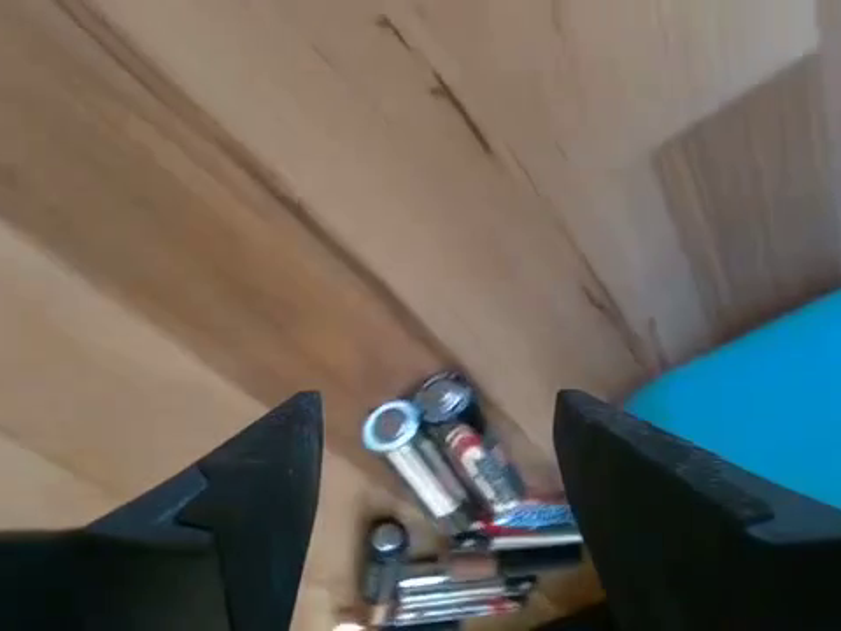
| the battery near (x=395, y=439) distance from viewpoint | 5.7 inches |
| horizontal and vertical end effector correction for the battery near (x=395, y=439) | left: 0.4 inches, down: 1.0 inches |
